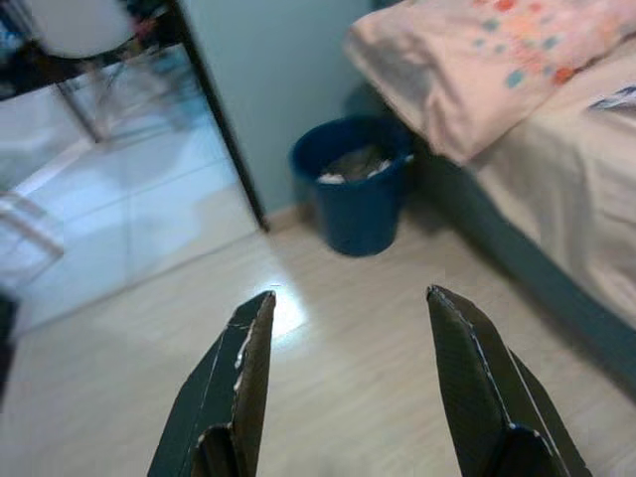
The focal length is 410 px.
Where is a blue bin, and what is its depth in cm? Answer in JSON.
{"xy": [359, 213], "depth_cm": 96.5}
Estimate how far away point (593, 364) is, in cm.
79.9
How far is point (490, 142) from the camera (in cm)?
70.0
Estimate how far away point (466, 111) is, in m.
0.677
